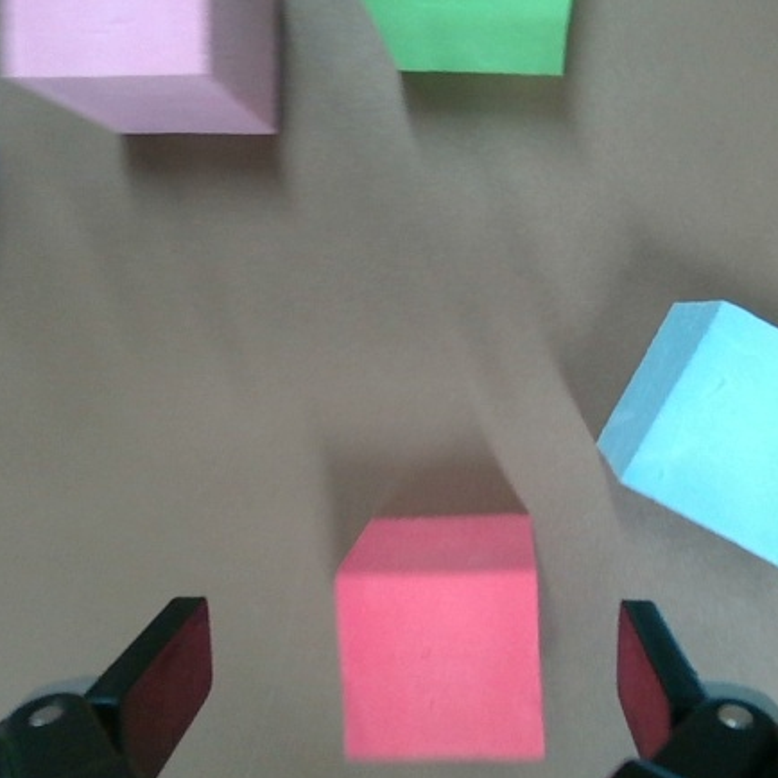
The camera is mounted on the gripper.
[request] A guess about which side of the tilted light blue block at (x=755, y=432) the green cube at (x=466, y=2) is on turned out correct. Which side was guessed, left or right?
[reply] Left
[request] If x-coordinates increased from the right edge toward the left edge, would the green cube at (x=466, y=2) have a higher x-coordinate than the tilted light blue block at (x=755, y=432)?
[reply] Yes
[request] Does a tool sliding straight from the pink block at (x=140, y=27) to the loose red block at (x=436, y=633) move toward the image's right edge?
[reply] Yes
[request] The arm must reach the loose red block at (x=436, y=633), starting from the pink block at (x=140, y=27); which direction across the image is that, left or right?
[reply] Right
